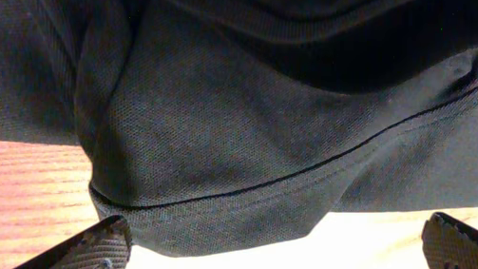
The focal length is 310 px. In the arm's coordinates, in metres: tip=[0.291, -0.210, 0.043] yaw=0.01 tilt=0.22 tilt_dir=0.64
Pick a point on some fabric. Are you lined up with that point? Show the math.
Fabric: at (266, 105)
Going straight down, the gripper lands at: (259, 174)
Error right in the image ≈ 0.004 m
Error up in the image ≈ 0.028 m
Image right, in the arm's axes = (cos(yaw), sin(yaw)) = (cos(0.01), sin(0.01)) = (1.000, 0.010)
Image up, in the arm's axes = (-sin(yaw), cos(yaw)) = (-0.010, 1.000)
Move = error right · image right + error up · image up = 0.004 · (1.000, 0.010) + 0.028 · (-0.010, 1.000) = (0.004, 0.028) m
New position = tip + move = (0.291, -0.210) + (0.004, 0.028) = (0.295, -0.182) m
Length of the move = √(0.004² + 0.028²) = 0.028 m
Lined up (within 0.02 m)? 0.028 ≥ 0.02, so no
